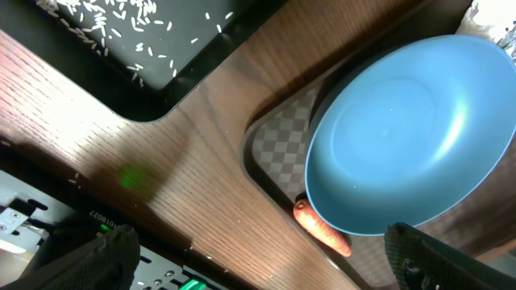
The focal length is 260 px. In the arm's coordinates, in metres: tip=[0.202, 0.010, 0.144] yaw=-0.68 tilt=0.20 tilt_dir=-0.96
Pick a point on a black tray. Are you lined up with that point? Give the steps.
Black tray: pixel (142, 104)
Going straight down, the gripper lands at: (225, 99)
Gap right in the picture ~ -0.063 m
Gap up in the picture ~ 0.005 m
Picture right, in the arm's axes = (cos(yaw), sin(yaw)) = (cos(-0.68), sin(-0.68)) = (0.778, -0.629)
Picture up, in the arm's axes = (-sin(yaw), cos(yaw)) = (0.629, 0.778)
Move = gap right * picture right + gap up * picture up = -0.063 * (0.778, -0.629) + 0.005 * (0.629, 0.778) = (-0.046, 0.044) m
Target = tip + move = (0.202, 0.010) + (-0.046, 0.044) = (0.156, 0.054) m
Length of the move = sqrt((-0.046)**2 + 0.044**2) = 0.064 m
Lined up (within 0.02 m)? 0.064 >= 0.02, so no
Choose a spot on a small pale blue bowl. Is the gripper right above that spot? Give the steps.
Small pale blue bowl: pixel (414, 131)
Going straight down, the gripper lands at: (225, 99)
Gap right in the picture ~ 0.195 m
Gap up in the picture ~ -0.043 m
Picture right, in the arm's axes = (cos(yaw), sin(yaw)) = (cos(-0.68), sin(-0.68)) = (0.778, -0.629)
Picture up, in the arm's axes = (-sin(yaw), cos(yaw)) = (0.629, 0.778)
Move = gap right * picture right + gap up * picture up = 0.195 * (0.778, -0.629) + (-0.043) * (0.629, 0.778) = (0.125, -0.156) m
Target = tip + move = (0.202, 0.010) + (0.125, -0.156) = (0.327, -0.146) m
Length of the move = sqrt(0.125**2 + (-0.156)**2) = 0.200 m
Lined up (within 0.02 m)? 0.200 >= 0.02, so no
